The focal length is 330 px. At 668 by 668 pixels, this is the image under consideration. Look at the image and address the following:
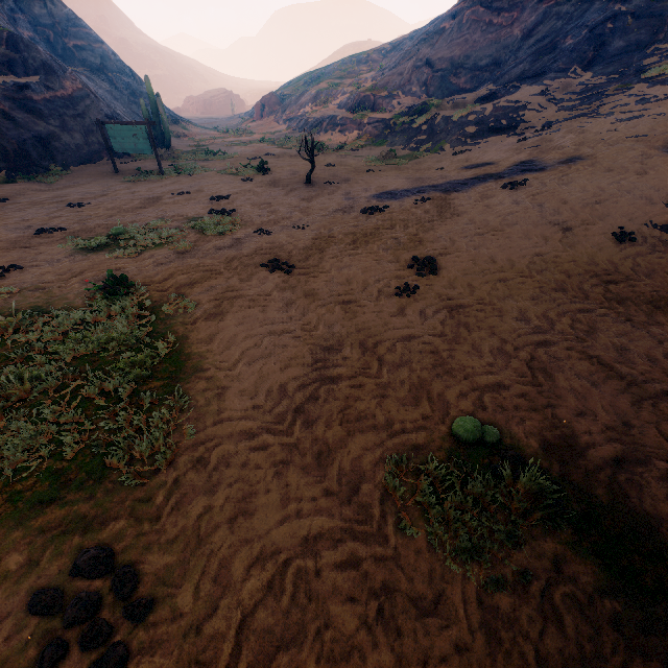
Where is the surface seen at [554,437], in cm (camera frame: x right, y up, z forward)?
(235, -111, 356)

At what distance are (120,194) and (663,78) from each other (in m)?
20.9

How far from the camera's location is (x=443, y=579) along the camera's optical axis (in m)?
2.54

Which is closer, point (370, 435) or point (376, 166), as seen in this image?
point (370, 435)

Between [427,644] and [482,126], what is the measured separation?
800 inches

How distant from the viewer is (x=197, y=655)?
7.23 ft

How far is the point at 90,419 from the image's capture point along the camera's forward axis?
3678 mm

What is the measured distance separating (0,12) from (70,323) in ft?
114

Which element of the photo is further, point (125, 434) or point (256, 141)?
point (256, 141)

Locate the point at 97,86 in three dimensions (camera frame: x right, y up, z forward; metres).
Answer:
(-20.14, 21.12, 28.45)

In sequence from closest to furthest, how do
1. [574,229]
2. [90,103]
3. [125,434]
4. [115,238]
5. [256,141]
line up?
[125,434]
[574,229]
[115,238]
[90,103]
[256,141]

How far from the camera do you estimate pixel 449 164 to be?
14055 millimetres

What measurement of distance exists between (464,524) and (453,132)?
65.6 ft

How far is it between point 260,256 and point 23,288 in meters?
4.56

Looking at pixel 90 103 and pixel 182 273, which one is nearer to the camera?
pixel 182 273

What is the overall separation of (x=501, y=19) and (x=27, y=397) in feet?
107

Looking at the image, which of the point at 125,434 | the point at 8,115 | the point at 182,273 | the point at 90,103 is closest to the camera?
the point at 125,434

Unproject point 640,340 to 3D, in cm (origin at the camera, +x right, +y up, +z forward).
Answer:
(450, -10, 491)

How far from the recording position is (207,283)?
6496mm

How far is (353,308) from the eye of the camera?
577 cm

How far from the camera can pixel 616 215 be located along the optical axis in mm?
7707

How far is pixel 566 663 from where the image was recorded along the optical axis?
215cm

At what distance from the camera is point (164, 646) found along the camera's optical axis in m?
2.26
